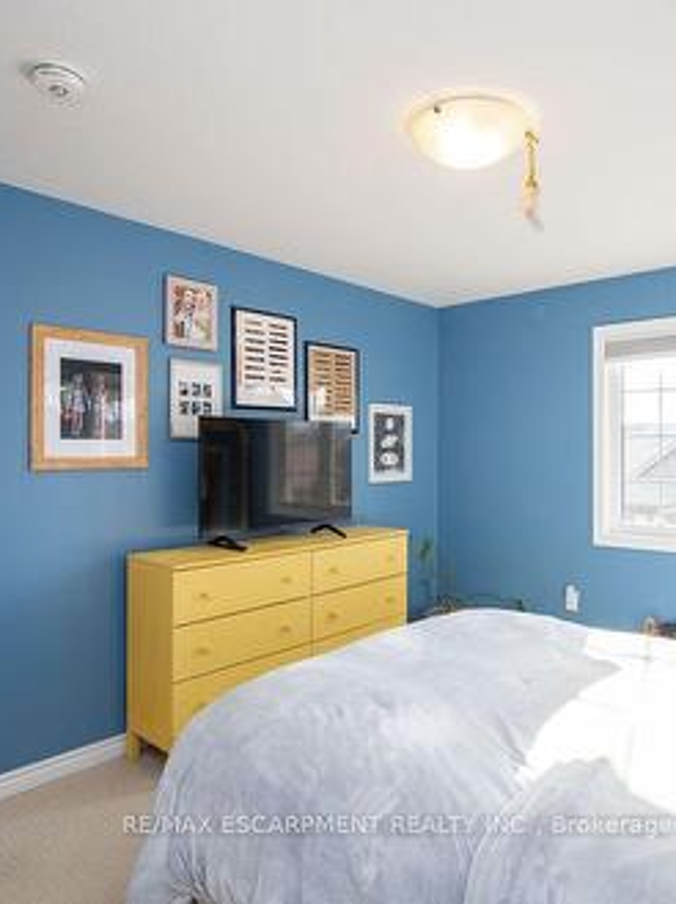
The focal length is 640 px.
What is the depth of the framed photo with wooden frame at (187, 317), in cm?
310.4
